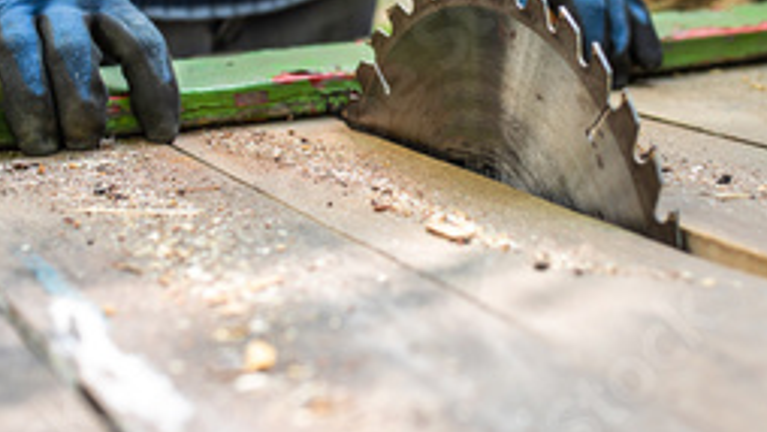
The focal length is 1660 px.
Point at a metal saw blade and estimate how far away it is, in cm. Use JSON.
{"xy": [508, 101], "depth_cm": 87.5}
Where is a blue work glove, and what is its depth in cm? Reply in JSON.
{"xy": [31, 13], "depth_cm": 94.9}
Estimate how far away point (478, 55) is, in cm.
89.1
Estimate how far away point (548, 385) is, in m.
0.644
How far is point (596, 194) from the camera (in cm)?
82.3
